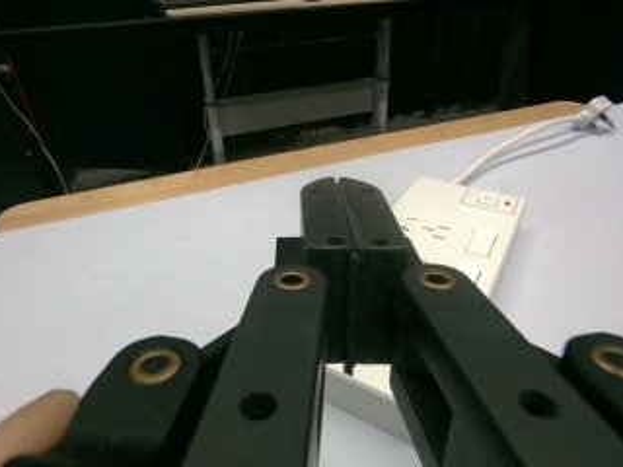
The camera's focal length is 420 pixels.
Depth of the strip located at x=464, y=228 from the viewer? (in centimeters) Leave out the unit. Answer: 29.6
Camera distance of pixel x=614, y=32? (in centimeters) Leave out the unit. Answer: 108.9
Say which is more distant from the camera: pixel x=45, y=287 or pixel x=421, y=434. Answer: pixel x=45, y=287
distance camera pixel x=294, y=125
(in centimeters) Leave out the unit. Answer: 199.1
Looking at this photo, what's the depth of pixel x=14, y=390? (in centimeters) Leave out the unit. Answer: 22.3
